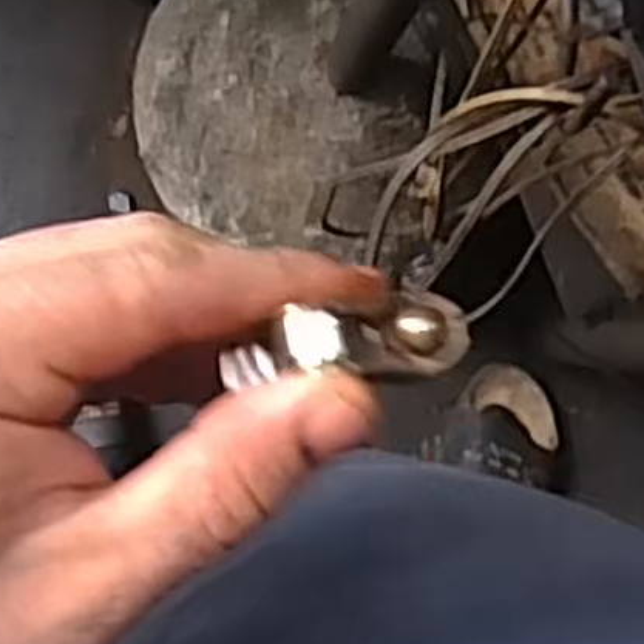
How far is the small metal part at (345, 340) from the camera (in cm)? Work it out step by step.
Edges: (219, 355), (471, 338)
True size: about 4.6 cm
Apparent size = sqrt((471 - 219)^2 + (355 - 338)^2) = 253 px
Focal length: about 1180 px
Distance = focal length * true size / apparent size = 1180 * 4.6 / 253 = 21.5 cm
